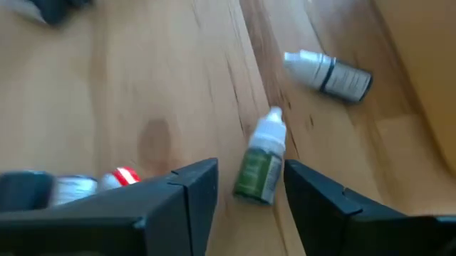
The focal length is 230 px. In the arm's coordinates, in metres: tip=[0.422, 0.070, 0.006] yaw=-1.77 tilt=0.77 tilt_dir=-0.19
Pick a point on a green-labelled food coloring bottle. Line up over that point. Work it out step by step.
Green-labelled food coloring bottle: at (261, 167)
Spot straight below the gripper: (254, 168)
Gap right in the picture ≈ 0.003 m
Gap up in the picture ≈ -0.001 m
Picture right, in the arm's axes = (cos(yaw), sin(yaw)) = (cos(-1.77), sin(-1.77)) = (-0.198, -0.980)
Picture up, in the arm's axes = (-sin(yaw), cos(yaw)) = (0.980, -0.198)
Move = gap right * picture right + gap up * picture up = 0.003 * (-0.198, -0.980) + (-0.001) * (0.980, -0.198) = (-0.002, -0.003) m
Goal = tip + move = (0.422, 0.070) + (-0.002, -0.003) = (0.420, 0.067) m
Length of the move = sqrt((-0.002)^2 + (-0.003)^2) = 0.004 m
Lined up already (within 0.02 m)? 0.004 < 0.02, so yes
